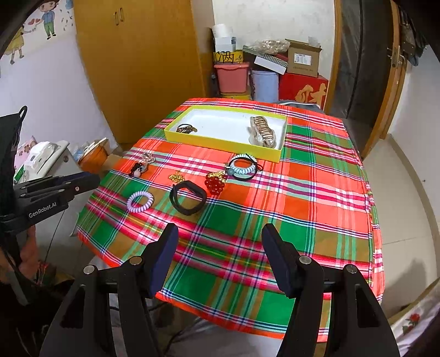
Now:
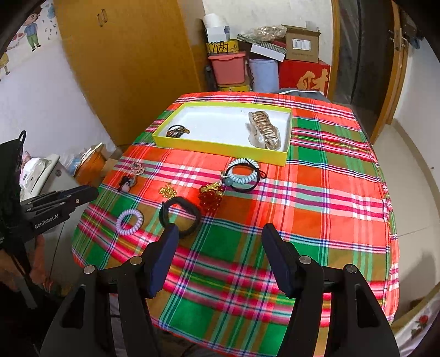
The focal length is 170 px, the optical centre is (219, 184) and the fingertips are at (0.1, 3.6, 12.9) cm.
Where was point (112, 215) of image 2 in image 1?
[122, 196]
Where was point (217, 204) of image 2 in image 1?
[221, 188]
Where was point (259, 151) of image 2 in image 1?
[257, 148]
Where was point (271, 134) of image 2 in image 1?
[268, 135]
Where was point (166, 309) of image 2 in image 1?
[171, 276]
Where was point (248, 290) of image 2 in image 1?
[246, 260]
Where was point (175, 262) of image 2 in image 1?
[182, 235]
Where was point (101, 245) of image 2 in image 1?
[109, 222]
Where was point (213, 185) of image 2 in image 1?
[218, 173]
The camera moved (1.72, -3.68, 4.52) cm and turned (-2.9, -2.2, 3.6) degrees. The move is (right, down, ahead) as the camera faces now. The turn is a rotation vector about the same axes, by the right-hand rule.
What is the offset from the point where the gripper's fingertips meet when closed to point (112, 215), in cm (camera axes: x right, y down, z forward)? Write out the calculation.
Same point in image 1: (122, 196)
Lens distortion: too large to triangulate
Depth by eye ≈ 26.9 cm
Right of the camera ≈ -20.1 cm
Down from the camera ≈ 5.9 cm
From the fingertips = (right, down, depth) − fingertips = (-20.1, 5.9, 26.9) − (0.1, 3.6, 12.9) = (-20.2, 2.3, 14.0) cm
Is that point where the fingertips would close? no
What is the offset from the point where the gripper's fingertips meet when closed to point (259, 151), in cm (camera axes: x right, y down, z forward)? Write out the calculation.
Same point in image 1: (257, 148)
Lens distortion: small
Without the rotation = (257, 148) rotated by (2.9, 2.2, -3.6) degrees = (262, 136)
Parallax in y = 136 − 151 = -15 px
Pixels from centre = 136 − 184 = -48 px
Depth = (focal length × move down − pixels from centre × move ahead) ÷ parallax = (170 × (-3.68) − (-48) × 4.52) ÷ (-15) = (-625.6 − (-216.96)) ÷ (-15) = -408.64 ÷ (-15) = 27.2 cm
Right of the camera ≈ 6.8 cm
Down from the camera ≈ -5.4 cm
From the fingertips = (right, down, depth) − fingertips = (6.8, -5.4, 27.2) − (0.1, 3.6, 12.9) = (6.7, -9.0, 14.3) cm
Is that point where the fingertips would close? no
